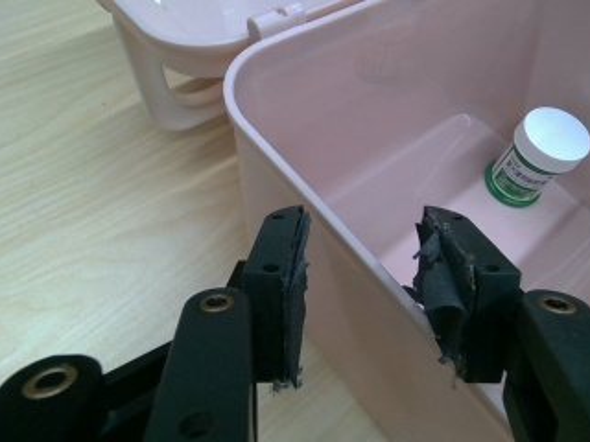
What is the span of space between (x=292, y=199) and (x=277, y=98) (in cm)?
7.1

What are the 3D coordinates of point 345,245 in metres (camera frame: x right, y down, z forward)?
(0.011, 0.005, 0.086)

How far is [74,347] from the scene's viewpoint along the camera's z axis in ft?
0.676

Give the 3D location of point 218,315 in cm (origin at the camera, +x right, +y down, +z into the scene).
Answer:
(-1.3, 1.6, 6.9)

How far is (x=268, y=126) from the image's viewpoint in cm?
16.6

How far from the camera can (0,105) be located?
0.277 metres

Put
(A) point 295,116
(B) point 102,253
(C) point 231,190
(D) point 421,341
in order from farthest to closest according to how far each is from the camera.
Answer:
1. (C) point 231,190
2. (B) point 102,253
3. (A) point 295,116
4. (D) point 421,341

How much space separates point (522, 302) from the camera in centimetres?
6.9

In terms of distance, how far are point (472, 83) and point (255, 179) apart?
8.20 inches

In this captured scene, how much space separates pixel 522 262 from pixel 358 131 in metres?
0.133

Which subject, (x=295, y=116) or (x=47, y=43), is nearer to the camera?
(x=295, y=116)

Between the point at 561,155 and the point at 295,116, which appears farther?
the point at 561,155

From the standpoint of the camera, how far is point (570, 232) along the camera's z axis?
0.819 ft

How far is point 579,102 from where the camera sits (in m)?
0.229

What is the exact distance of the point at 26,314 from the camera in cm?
21.3

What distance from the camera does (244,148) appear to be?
11.3 centimetres

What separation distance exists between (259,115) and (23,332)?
16.3 centimetres

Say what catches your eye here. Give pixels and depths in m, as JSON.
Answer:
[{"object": "green label", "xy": [520, 175], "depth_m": 0.235}]
